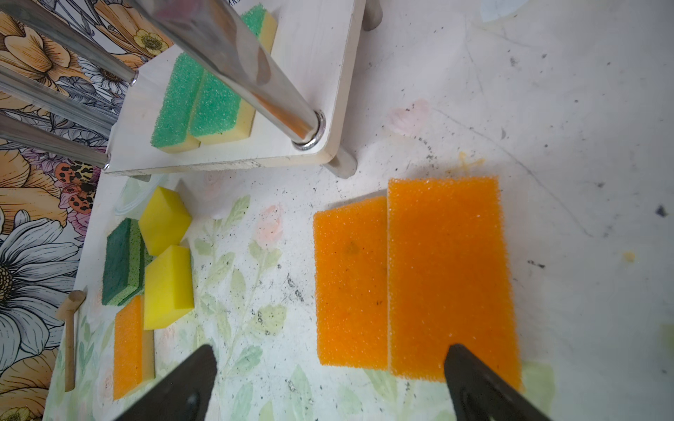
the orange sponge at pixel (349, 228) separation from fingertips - 4.3 in
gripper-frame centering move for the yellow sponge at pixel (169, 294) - left by 7.9 in, down by 4.8 in
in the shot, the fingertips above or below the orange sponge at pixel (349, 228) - below
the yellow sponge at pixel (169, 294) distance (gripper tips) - 11.5 in
